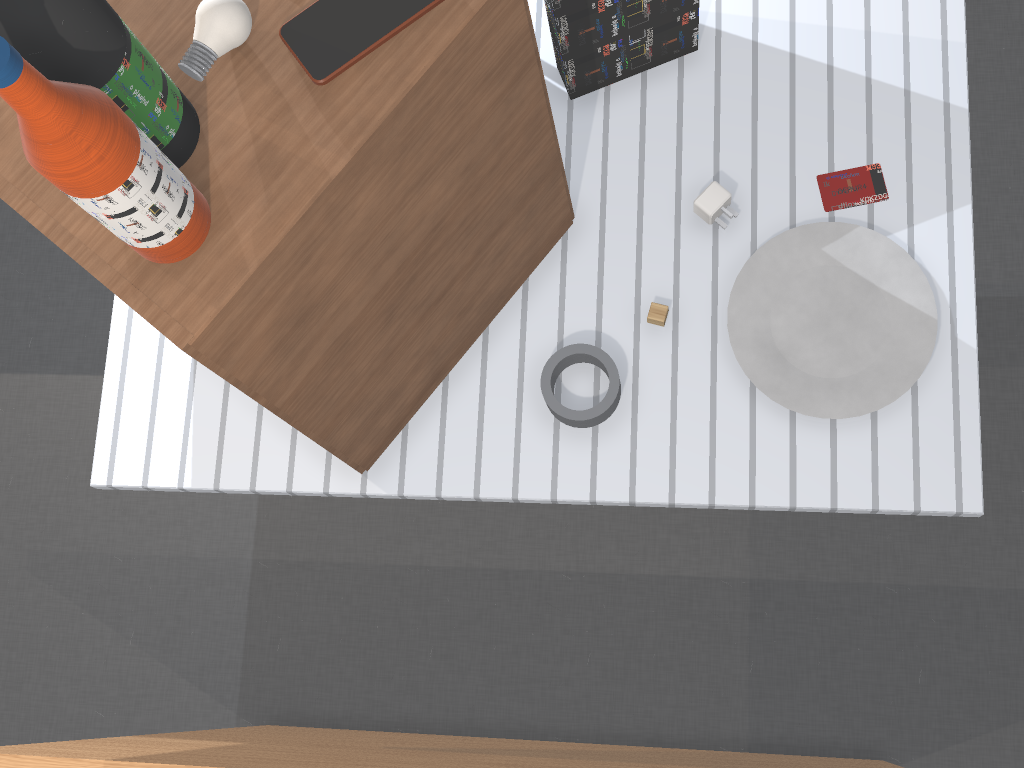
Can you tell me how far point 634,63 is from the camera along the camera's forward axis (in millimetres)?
1741

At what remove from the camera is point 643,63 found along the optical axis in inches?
68.89

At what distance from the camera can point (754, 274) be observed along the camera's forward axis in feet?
5.478

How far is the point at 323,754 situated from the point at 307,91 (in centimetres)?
95.5

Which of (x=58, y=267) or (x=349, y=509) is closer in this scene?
(x=349, y=509)

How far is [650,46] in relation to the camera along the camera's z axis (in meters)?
1.712

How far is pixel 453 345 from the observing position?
1.647 metres

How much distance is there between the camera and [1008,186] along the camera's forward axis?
260.6cm

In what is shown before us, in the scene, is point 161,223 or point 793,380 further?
point 793,380

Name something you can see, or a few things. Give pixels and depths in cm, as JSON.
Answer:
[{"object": "block", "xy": [657, 314], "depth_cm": 166.3}, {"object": "plate", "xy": [832, 320], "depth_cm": 165.1}]

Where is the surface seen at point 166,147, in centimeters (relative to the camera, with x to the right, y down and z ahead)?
(-29.6, -20.2, 108.1)

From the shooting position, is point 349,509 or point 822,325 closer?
point 822,325

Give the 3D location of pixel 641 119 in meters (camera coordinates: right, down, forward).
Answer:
(0.180, -0.368, 1.757)

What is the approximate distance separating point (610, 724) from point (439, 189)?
147.0cm

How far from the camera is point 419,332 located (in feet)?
4.960

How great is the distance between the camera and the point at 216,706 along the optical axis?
8.401 ft

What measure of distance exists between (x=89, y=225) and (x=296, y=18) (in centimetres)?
26.0

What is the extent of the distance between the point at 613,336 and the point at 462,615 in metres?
1.031
